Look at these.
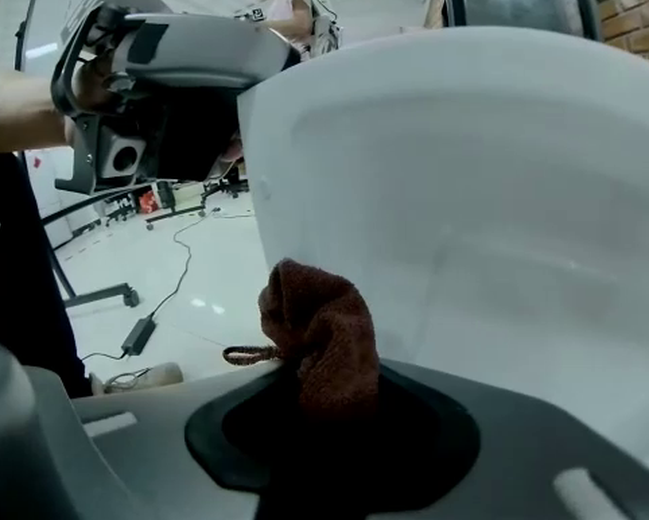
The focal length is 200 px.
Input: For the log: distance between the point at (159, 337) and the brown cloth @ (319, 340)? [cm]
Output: 60.4 cm.
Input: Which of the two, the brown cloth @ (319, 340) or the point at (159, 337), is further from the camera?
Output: The point at (159, 337).
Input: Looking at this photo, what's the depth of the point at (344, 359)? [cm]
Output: 8.2 cm.
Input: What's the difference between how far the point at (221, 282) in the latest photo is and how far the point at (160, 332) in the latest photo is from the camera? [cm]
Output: 21.6 cm.
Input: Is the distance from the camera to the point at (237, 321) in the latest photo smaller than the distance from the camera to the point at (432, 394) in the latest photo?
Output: No.
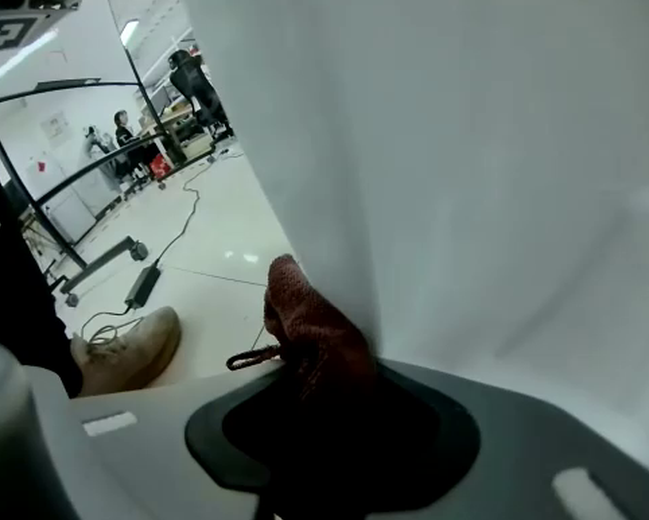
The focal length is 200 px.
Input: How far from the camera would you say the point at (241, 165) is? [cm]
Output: 103.1 cm.
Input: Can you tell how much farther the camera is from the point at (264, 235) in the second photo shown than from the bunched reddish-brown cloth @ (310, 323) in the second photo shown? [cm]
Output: 36.5 cm.
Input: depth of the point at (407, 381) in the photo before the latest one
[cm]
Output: 7.2 cm.
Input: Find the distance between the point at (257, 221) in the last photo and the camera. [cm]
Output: 51.2 cm.
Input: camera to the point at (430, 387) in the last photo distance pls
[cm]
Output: 6.2 cm.
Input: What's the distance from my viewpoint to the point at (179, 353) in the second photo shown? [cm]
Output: 28.0 cm.
